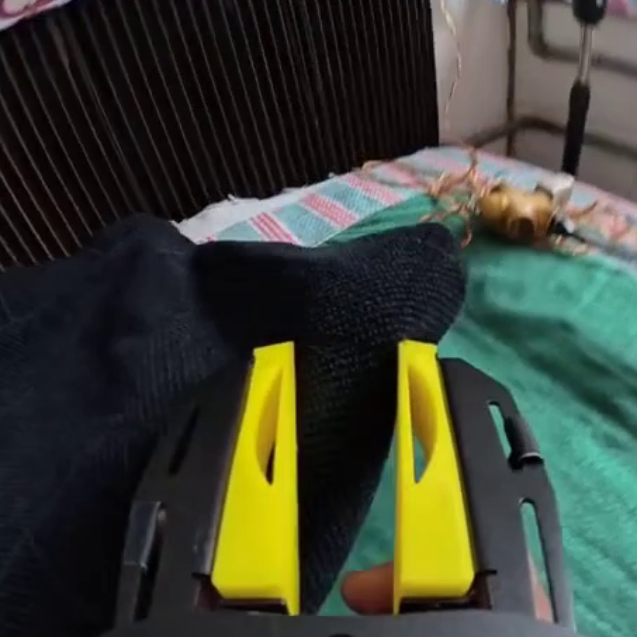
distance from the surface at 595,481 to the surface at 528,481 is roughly 25.2 cm
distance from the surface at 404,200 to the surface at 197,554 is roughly 55.8 cm
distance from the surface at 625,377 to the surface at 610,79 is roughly 96.4 cm
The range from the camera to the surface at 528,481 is 6.9 cm.
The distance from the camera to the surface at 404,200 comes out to 55.5 cm.
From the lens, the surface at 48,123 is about 42.6 cm away.
